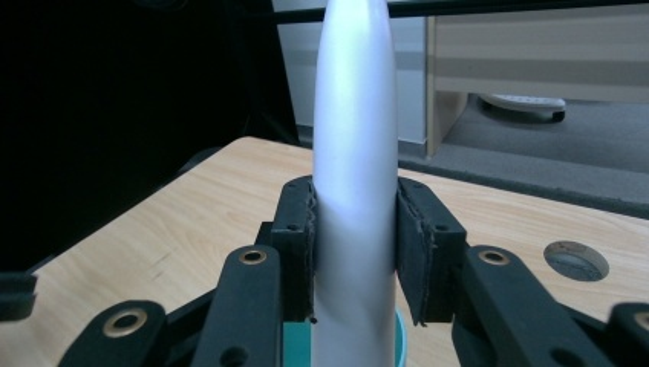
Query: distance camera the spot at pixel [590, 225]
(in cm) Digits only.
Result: 34.1
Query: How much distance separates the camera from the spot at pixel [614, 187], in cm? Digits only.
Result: 120.8
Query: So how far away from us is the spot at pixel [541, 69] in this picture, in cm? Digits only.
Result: 112.4
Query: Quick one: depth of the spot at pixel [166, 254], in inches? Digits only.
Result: 16.1
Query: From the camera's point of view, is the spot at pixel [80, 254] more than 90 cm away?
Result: no
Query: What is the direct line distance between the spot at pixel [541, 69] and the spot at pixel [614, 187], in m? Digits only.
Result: 0.524
